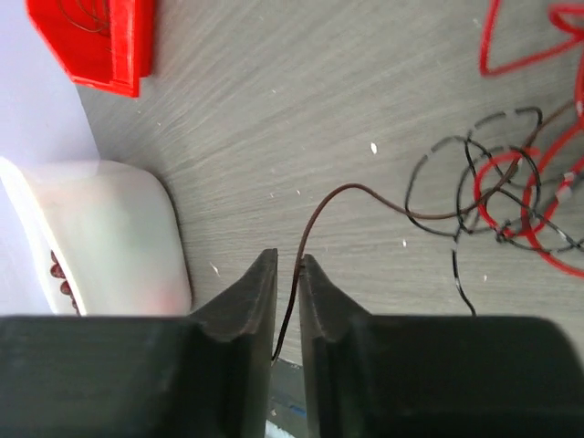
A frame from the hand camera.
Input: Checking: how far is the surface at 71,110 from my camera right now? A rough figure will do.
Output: 27 inches
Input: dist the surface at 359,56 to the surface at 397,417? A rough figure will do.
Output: 8 inches
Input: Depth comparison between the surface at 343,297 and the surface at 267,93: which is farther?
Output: The surface at 267,93
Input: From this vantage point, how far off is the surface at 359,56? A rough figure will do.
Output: 8 inches
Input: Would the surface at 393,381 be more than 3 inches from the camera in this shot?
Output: No
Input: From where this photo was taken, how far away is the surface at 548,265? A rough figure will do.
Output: 7 inches
